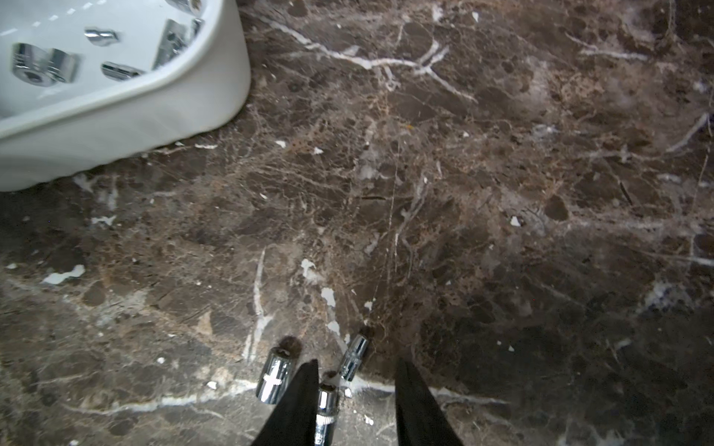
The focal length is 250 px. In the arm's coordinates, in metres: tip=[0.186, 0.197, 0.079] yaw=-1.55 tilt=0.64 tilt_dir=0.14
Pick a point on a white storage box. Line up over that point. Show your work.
White storage box: at (155, 112)
Spot straight below the gripper: (364, 329)
Gap right in the image ≈ -0.122 m
Gap up in the image ≈ 0.123 m
Image right, in the arm's axes = (cos(yaw), sin(yaw)) = (cos(-1.55), sin(-1.55)) = (0.021, -1.000)
Image up, in the arm's axes = (-sin(yaw), cos(yaw)) = (1.000, 0.021)
Move = gap right × image right + gap up × image up = -0.122 × (0.021, -1.000) + 0.123 × (1.000, 0.021) = (0.120, 0.125) m
Goal = tip + move = (0.186, 0.197) + (0.120, 0.125) = (0.306, 0.322) m
Distance to move = √(0.120² + 0.125²) = 0.173 m
Lined up already (within 0.02 m)? 0.173 ≥ 0.02, so no
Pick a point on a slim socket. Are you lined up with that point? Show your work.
Slim socket: at (354, 357)
Spot straight below the gripper: (364, 329)
Gap right in the image ≈ -0.006 m
Gap up in the image ≈ -0.014 m
Image right, in the arm's axes = (cos(yaw), sin(yaw)) = (cos(-1.55), sin(-1.55)) = (0.021, -1.000)
Image up, in the arm's axes = (-sin(yaw), cos(yaw)) = (1.000, 0.021)
Move = gap right × image right + gap up × image up = -0.006 × (0.021, -1.000) + (-0.014) × (1.000, 0.021) = (-0.014, 0.006) m
Goal = tip + move = (0.186, 0.197) + (-0.014, 0.006) = (0.172, 0.203) m
Distance to move = √((-0.014)² + 0.006²) = 0.015 m
Lined up (within 0.02 m)? 0.015 < 0.02, so yes
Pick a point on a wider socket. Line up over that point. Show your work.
Wider socket: at (276, 374)
Spot straight below the gripper: (364, 329)
Gap right in the image ≈ -0.052 m
Gap up in the image ≈ -0.022 m
Image right, in the arm's axes = (cos(yaw), sin(yaw)) = (cos(-1.55), sin(-1.55)) = (0.021, -1.000)
Image up, in the arm's axes = (-sin(yaw), cos(yaw)) = (1.000, 0.021)
Move = gap right × image right + gap up × image up = -0.052 × (0.021, -1.000) + (-0.022) × (1.000, 0.021) = (-0.023, 0.052) m
Goal = tip + move = (0.186, 0.197) + (-0.023, 0.052) = (0.163, 0.249) m
Distance to move = √((-0.023)² + 0.052²) = 0.057 m
Lined up already (within 0.02 m)? 0.057 ≥ 0.02, so no
